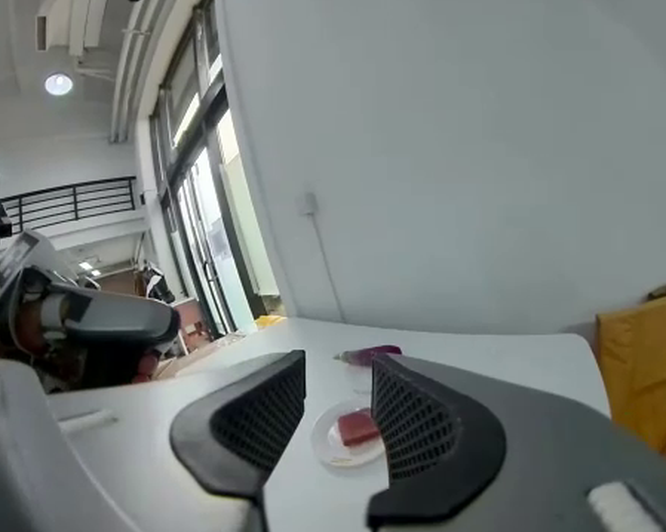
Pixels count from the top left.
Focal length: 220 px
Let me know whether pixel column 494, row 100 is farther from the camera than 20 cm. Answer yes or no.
yes
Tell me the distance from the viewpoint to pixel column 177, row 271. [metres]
3.777
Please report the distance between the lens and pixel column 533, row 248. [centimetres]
47.1
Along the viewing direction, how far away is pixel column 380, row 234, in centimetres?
75.1
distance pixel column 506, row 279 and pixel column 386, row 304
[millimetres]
416
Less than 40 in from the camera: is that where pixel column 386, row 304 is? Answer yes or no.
yes
